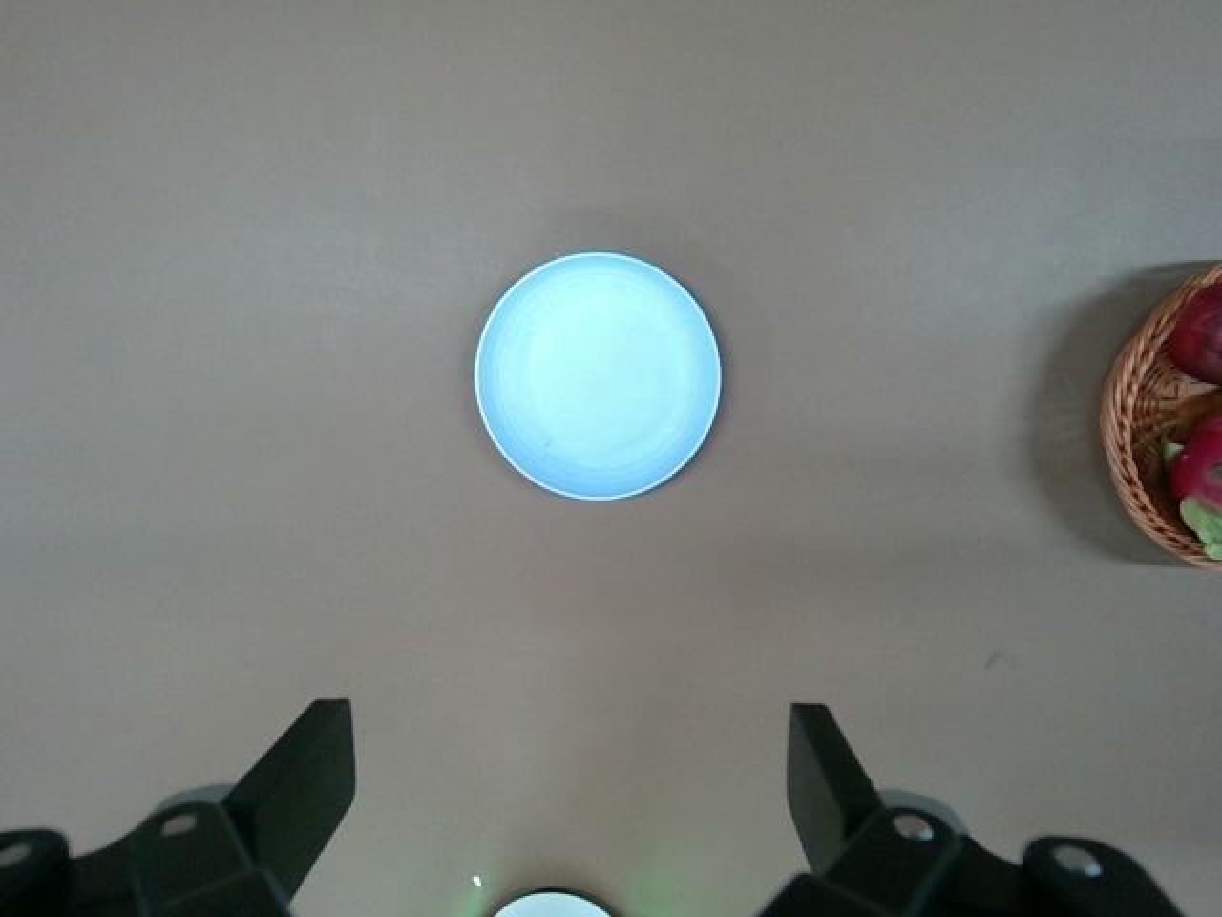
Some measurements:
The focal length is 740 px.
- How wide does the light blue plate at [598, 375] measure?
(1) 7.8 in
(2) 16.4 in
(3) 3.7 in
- 1
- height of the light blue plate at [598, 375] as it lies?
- 0.7 in
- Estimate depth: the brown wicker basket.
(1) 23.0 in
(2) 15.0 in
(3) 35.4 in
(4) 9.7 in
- 1
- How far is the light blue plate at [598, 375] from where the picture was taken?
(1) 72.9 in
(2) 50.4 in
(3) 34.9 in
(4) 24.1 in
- 4
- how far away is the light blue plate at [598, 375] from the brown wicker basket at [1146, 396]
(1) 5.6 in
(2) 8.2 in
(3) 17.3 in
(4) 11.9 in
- 3
